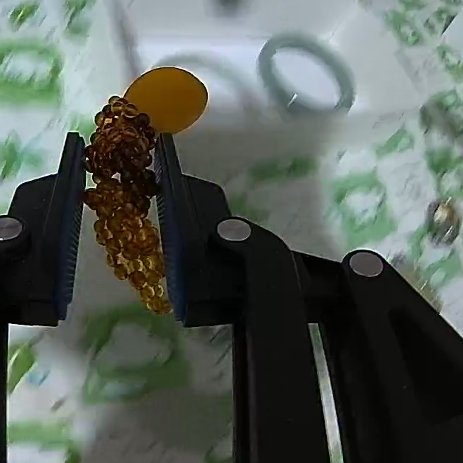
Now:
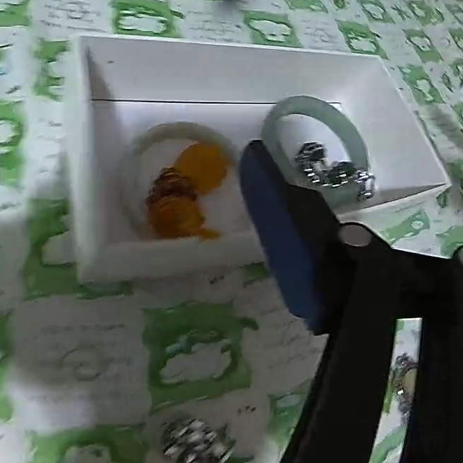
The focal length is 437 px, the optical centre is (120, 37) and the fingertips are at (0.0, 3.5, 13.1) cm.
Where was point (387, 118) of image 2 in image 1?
[371, 53]
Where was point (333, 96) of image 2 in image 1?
[322, 34]
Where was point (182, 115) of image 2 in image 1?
[194, 48]
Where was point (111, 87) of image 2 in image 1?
[135, 26]
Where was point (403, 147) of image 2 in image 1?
[386, 77]
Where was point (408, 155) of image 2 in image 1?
[390, 84]
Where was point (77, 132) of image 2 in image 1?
[107, 62]
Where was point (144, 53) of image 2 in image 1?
[158, 1]
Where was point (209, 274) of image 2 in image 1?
[223, 175]
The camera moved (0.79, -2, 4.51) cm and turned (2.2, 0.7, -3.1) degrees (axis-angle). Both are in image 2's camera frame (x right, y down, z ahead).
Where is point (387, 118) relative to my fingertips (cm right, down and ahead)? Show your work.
Same point in image 1: (371, 53)
Lens distortion: too large to triangulate
Depth ≈ 21.7 cm
Right of the camera ≈ 15.5 cm
Down from the camera ≈ 4.7 cm
Offset = (right, down, depth) - fingertips = (15.5, 4.7, 21.7) - (0.0, 3.5, 13.1) = (15.5, 1.2, 8.6) cm
Is that point where the fingertips would close? no
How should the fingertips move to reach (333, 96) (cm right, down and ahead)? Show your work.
Same point in image 1: (322, 34)
Lens distortion: too large to triangulate
Depth ≈ 24.7 cm
Right of the camera ≈ 13.2 cm
Down from the camera ≈ 3.7 cm
Offset = (right, down, depth) - fingertips = (13.2, 3.7, 24.7) - (0.0, 3.5, 13.1) = (13.2, 0.2, 11.6) cm
Is that point where the fingertips would close? no
